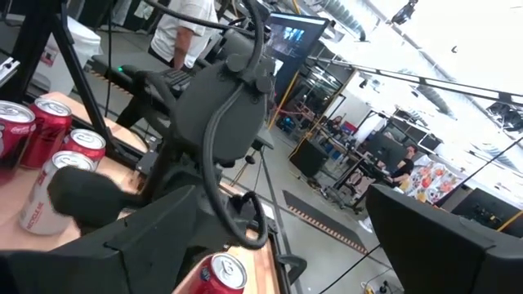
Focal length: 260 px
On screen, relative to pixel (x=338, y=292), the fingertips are higher.
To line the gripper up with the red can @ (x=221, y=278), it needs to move 5.7 cm left.
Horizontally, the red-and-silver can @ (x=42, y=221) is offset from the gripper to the left.
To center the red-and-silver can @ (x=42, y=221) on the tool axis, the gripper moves 33.0 cm left and 18.0 cm down.
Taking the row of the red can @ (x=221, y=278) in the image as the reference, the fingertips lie above it.
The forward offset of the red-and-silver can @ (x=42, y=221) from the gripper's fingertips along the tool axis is 22.6 cm.
